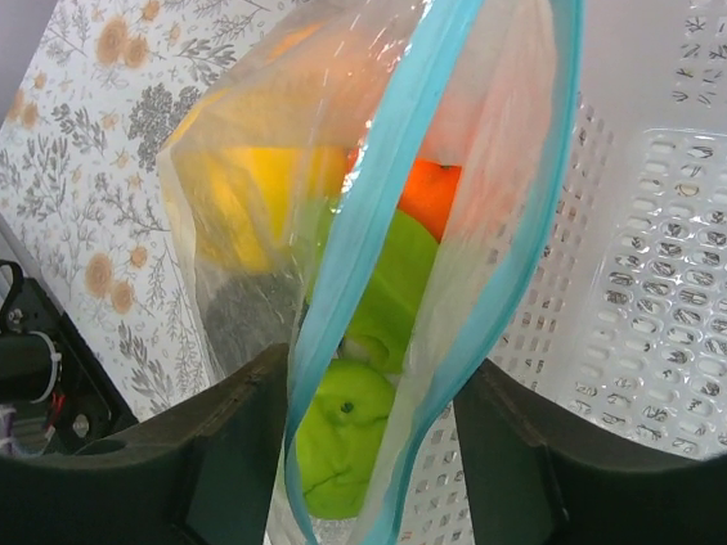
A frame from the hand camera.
Please tell me the depth of the spot at pixel x=595, y=44 as seen from the camera. (in centimeters) Leave out the unit.
20.9

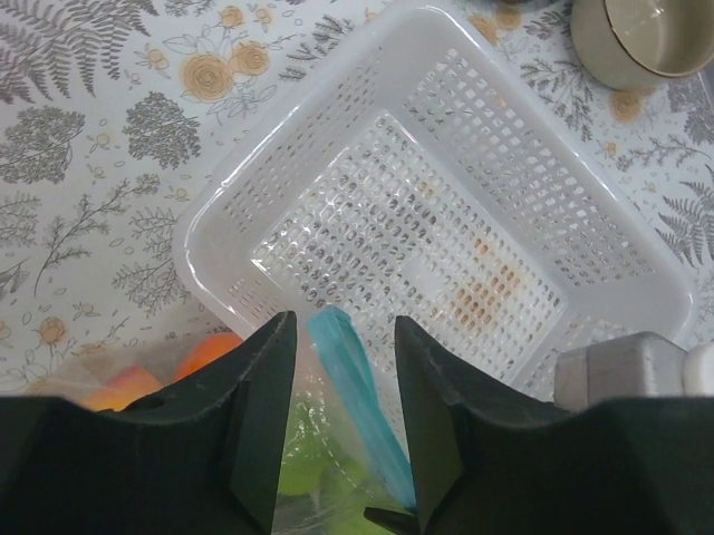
Please tell me the depth of the spot at pixel x=119, y=109 as seen from the camera. (in centimeters) Leave out the unit.
34.8

